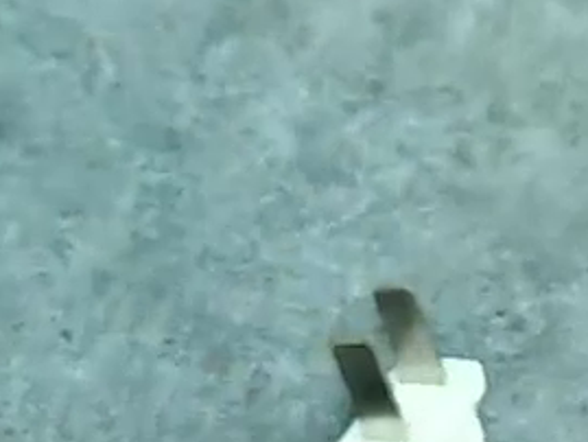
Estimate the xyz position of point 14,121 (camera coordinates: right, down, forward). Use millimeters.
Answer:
(-36, -13, 134)

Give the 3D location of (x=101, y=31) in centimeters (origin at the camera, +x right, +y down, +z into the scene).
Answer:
(-2.5, -2.4, 13.4)

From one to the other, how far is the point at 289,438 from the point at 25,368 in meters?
0.04

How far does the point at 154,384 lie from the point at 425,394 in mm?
39

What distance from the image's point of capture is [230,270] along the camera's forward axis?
0.459ft

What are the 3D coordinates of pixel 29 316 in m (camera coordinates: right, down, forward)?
(-0.036, 0.013, 0.137)

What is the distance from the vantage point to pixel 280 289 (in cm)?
14.1

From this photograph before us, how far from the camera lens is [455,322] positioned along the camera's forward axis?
0.15 metres

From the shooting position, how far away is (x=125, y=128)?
0.14m

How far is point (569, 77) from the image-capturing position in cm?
14.3

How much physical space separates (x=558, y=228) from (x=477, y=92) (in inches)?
0.94

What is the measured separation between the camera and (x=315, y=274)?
142mm

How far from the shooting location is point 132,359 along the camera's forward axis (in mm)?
140

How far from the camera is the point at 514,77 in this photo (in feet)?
0.47

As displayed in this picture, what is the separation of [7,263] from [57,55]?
0.03 meters

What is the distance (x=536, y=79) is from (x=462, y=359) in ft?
0.14

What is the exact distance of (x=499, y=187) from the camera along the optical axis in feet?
0.47

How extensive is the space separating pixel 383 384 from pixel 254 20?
0.05m
